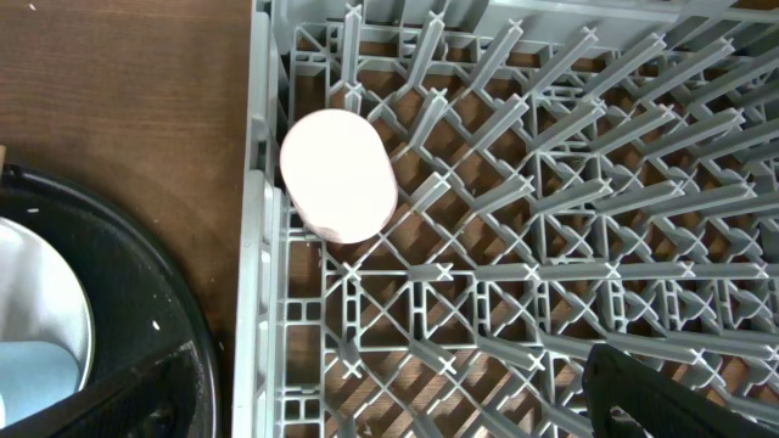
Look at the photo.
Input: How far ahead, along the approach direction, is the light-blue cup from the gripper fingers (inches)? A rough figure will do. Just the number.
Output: 4
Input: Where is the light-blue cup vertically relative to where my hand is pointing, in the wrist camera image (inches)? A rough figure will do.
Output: 4 down
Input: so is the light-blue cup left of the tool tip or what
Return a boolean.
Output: True
